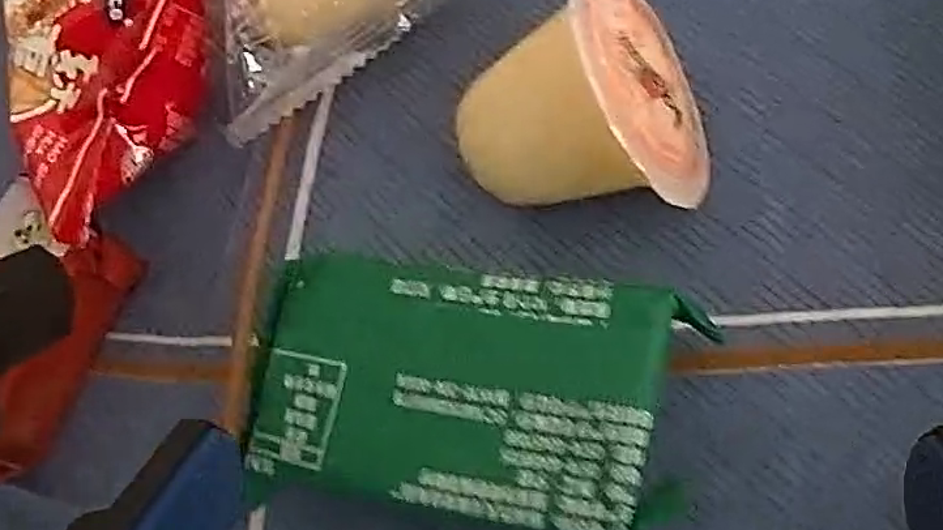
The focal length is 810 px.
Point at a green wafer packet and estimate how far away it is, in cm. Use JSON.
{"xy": [496, 398], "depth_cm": 11.6}
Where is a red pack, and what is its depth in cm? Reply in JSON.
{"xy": [105, 86], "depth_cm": 15.3}
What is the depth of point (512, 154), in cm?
14.1
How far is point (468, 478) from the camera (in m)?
0.11
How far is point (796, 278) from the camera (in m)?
0.14
